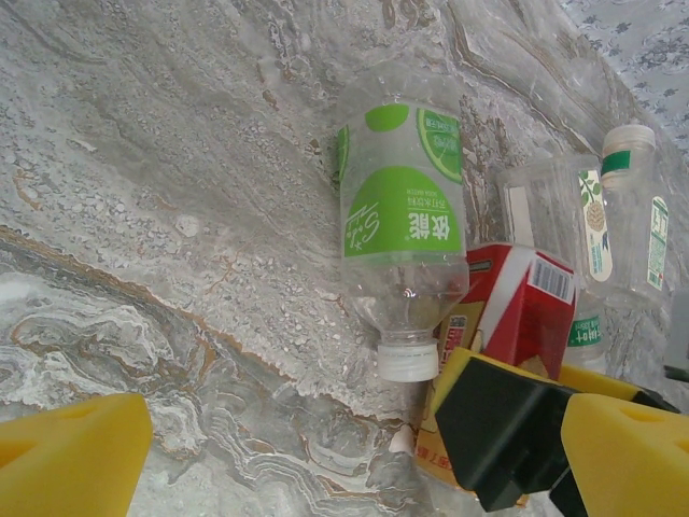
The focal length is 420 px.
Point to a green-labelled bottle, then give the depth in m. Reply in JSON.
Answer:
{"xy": [404, 232], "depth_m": 0.200}

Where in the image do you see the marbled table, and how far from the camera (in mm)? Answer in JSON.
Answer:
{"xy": [162, 194], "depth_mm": 194}

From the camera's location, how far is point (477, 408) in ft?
0.609

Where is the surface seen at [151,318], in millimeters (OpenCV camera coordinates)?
(-89, 26, 188)

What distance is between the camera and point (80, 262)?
0.175 m

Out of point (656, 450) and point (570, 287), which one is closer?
point (656, 450)

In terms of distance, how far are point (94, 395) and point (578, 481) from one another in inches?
6.96

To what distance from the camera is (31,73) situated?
170mm

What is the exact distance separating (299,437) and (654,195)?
1.106ft

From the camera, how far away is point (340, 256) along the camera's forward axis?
244 millimetres

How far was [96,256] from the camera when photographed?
0.178 meters

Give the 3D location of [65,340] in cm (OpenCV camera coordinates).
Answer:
(-11.6, 3.3, 17.0)

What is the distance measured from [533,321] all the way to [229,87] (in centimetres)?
20.0

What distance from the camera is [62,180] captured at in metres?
0.173

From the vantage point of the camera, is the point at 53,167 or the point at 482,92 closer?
the point at 53,167

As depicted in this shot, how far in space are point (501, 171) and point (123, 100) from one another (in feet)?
0.857

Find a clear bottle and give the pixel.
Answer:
(630,215)

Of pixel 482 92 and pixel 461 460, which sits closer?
pixel 461 460

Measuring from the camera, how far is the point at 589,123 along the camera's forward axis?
41.0 centimetres

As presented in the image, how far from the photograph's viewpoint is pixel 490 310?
0.733 ft
